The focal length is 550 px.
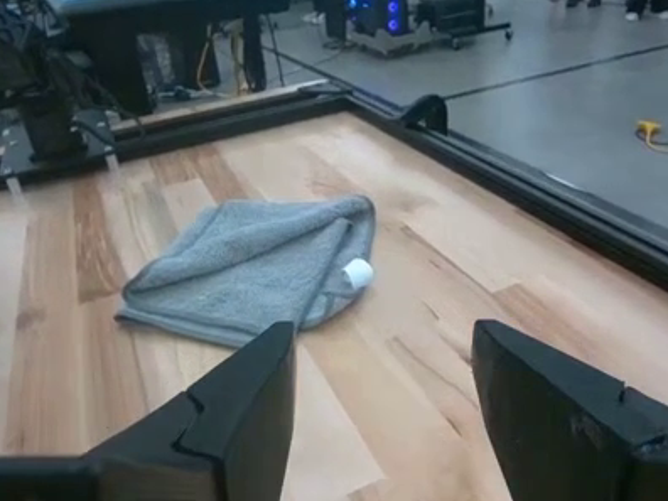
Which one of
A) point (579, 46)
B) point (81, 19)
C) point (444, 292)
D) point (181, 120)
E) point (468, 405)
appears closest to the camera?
point (468, 405)

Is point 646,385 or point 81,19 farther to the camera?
point 81,19

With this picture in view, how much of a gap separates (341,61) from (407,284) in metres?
4.47

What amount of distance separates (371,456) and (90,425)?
0.520 feet

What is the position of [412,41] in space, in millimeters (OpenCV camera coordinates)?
(658, -1757, 4575)

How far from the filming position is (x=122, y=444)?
0.200 ft

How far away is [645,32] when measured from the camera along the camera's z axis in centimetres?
429.1

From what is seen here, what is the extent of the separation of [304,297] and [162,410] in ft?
1.00

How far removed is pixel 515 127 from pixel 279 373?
10.342 ft

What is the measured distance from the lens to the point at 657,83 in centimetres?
336.6

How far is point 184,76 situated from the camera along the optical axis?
361.5 centimetres

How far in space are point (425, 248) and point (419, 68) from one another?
13.206 ft

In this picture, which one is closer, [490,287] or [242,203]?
[490,287]

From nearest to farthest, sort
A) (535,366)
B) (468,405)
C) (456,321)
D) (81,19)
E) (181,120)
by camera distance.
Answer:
1. (535,366)
2. (468,405)
3. (456,321)
4. (181,120)
5. (81,19)

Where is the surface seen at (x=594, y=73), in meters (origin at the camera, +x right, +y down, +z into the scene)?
(1.755, -1.193, 3.661)

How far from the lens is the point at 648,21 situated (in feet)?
14.86

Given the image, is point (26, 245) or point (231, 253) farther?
point (26, 245)

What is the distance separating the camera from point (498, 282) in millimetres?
384

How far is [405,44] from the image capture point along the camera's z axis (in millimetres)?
4568

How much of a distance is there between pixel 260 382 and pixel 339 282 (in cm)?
31.0

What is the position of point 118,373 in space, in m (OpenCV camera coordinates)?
(-0.134, 0.077, 0.339)

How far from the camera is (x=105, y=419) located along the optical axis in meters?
0.31

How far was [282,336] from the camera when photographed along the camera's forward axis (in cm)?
9.7
